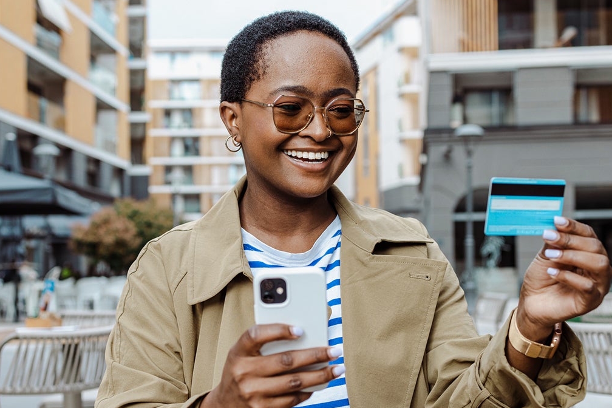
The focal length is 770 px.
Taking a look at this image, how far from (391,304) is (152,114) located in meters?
63.2

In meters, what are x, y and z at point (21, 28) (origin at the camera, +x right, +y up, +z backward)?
(-8.96, 5.51, -24.21)

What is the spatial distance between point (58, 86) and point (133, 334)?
1125 inches

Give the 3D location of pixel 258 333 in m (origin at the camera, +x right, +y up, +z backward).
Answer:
(-0.07, -0.18, -1.09)

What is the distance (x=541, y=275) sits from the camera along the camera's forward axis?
1.36 meters

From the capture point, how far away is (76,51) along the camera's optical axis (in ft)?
93.9

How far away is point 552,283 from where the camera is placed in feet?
4.50

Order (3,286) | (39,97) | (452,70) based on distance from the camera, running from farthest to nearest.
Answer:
(39,97) > (452,70) > (3,286)

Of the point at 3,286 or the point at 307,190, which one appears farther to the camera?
the point at 3,286

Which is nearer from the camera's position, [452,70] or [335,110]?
[335,110]

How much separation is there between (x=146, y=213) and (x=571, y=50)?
11172 mm

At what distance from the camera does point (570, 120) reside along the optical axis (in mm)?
19787

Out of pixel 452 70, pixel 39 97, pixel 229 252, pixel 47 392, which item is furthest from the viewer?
pixel 39 97

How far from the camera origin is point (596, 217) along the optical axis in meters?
20.1

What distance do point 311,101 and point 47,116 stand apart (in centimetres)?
2636

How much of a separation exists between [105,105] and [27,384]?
3057cm

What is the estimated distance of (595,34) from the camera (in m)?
19.7

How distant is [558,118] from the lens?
65.1 ft

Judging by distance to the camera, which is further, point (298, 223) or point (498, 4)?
point (498, 4)

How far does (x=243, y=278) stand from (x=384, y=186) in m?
37.4

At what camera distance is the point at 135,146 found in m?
43.9

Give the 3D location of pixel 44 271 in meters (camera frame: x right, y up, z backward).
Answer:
(-8.66, -2.21, -25.05)

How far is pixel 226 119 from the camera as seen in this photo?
1953mm
